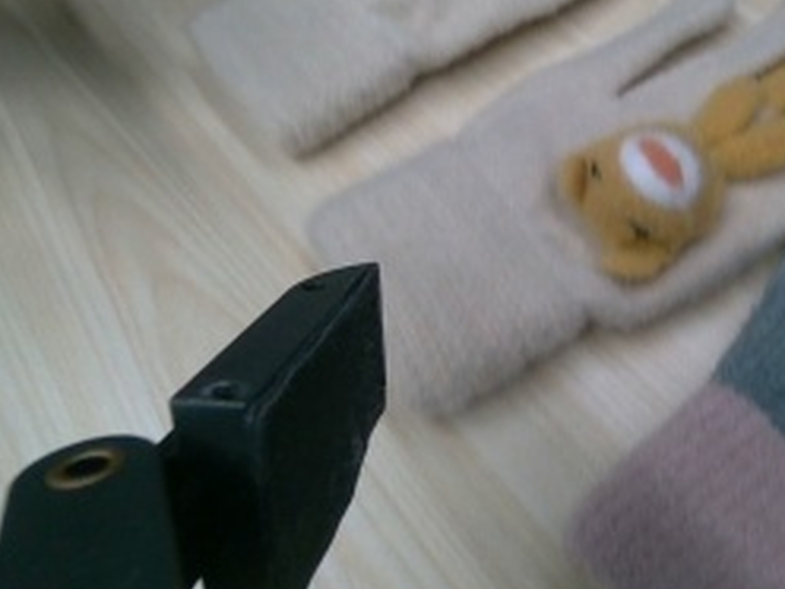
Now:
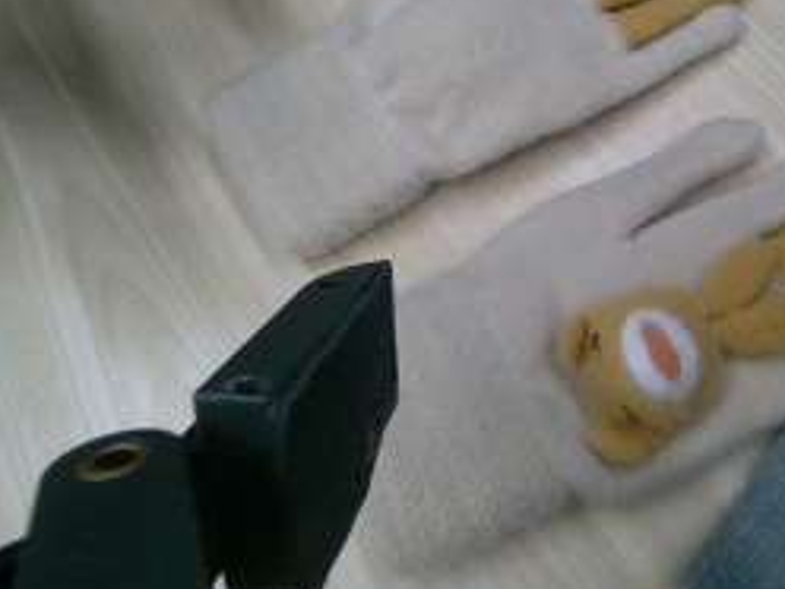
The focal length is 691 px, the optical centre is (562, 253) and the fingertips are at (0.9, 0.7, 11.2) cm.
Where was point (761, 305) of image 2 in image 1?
[754, 130]
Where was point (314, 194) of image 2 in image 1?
[302, 85]
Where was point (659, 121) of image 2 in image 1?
[632, 7]
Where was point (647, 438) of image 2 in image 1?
[657, 255]
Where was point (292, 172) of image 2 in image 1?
[279, 68]
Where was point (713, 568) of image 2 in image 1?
[740, 361]
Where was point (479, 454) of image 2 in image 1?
[490, 285]
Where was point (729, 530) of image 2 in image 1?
[751, 331]
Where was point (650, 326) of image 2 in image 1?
[648, 141]
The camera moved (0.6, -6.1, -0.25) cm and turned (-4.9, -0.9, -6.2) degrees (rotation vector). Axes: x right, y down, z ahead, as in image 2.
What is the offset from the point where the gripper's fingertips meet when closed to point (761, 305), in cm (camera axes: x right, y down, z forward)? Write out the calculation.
In image 1: (754, 130)
Lens distortion: small
Without the rotation = (754, 130) rotated by (4.9, 0.9, 6.2) degrees = (785, 90)
Disparity in y = 90 - 305 = -215 px
Pixels from centre = 90 - 253 = -163 px
Depth = (focal length · move down - pixels from centre · move ahead) / disparity = (691 · (-6.1) - (-163) · (-0.25)) / (-215) = (-4215.1 - 40.75) / (-215) = -4255.85 / (-215) = 19.8 cm
Right of the camera = (x - centre x) · depth / focal length = (761 - 562) · 19.8 / 691 = 5.7 cm
Down from the camera = (y - centre y) · depth / focal length = (305 - 253) · 19.8 / 691 = 1.5 cm
From the fingertips = (right, down, depth) - fingertips = (5.7, 1.5, 19.8) - (0.9, 0.7, 11.2) = (4.8, 0.8, 8.6) cm
Is that point where the fingertips would close? no
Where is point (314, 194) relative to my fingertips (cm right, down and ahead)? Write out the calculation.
In image 1: (302, 85)
Lens distortion: small
Without the rotation = (302, 85) rotated by (4.9, 0.9, 6.2) degrees = (331, -5)
Disparity in y = -5 - 194 = -199 px
Pixels from centre = -5 - 253 = -258 px
Depth = (focal length · move down - pixels from centre · move ahead) / disparity = (691 · (-6.1) - (-258) · (-0.25)) / (-199) = (-4215.1 - 64.5) / (-199) = -4279.6 / (-199) = 21.5 cm
Right of the camera = (x - centre x) · depth / focal length = (314 - 562) · 21.5 / 691 = -7.7 cm
Down from the camera = (y - centre y) · depth / focal length = (194 - 253) · 21.5 / 691 = -1.8 cm
From the fingertips = (right, down, depth) - fingertips = (-7.7, -1.8, 21.5) - (0.9, 0.7, 11.2) = (-8.6, -2.5, 10.3) cm
Is that point where the fingertips would close? no
